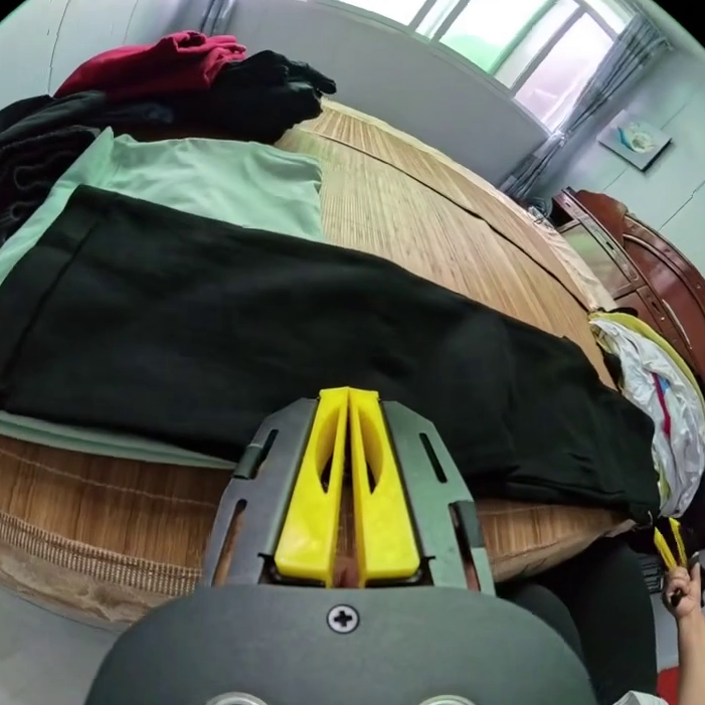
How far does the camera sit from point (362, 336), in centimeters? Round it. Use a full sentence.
The range from the camera to point (362, 336) is 24 cm.
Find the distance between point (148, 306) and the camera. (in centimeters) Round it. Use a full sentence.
Point (148, 306) has a depth from the camera of 16 cm.
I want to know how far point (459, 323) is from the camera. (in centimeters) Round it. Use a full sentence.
The estimated depth of point (459, 323) from the camera is 31 cm.
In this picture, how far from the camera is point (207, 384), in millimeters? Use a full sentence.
From the lens, point (207, 384) is about 155 mm away.
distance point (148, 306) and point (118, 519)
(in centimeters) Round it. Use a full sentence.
The Euclidean distance from point (148, 306) to point (118, 519) measures 14 cm.
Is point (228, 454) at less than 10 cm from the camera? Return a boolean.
false
